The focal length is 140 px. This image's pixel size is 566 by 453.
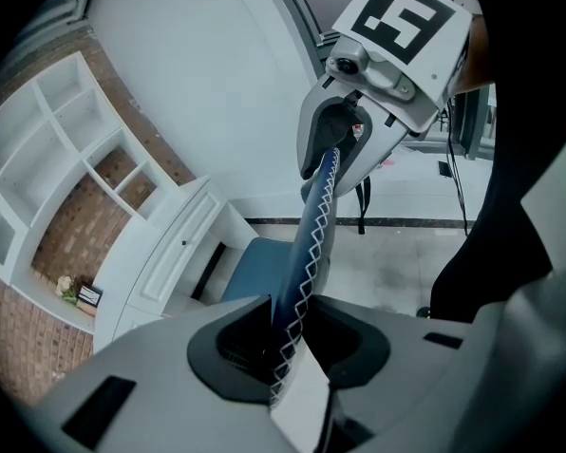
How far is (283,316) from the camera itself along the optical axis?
0.082 metres

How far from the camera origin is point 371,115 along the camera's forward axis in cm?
9.2

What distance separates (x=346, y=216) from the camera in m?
0.941

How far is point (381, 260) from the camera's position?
0.769 metres

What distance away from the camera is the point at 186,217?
0.530 meters

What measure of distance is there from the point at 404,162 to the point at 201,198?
3.430 feet

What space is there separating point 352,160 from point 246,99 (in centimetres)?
72.0

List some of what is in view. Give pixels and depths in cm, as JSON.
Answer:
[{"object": "chair", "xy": [317, 222], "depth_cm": 10.9}]

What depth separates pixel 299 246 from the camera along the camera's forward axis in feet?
0.340

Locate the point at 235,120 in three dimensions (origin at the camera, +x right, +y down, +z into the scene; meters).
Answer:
(-0.251, -0.567, 0.642)

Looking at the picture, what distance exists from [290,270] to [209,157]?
1.116m

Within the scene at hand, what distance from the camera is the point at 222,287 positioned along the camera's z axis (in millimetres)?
1127

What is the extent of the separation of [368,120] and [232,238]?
118.7cm

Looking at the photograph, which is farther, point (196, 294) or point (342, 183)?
point (196, 294)

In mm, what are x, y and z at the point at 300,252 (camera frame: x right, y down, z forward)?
(13, 18, 101)

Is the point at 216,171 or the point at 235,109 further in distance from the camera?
the point at 216,171

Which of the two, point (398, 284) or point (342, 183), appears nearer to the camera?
point (342, 183)

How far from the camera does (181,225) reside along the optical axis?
1.685 ft
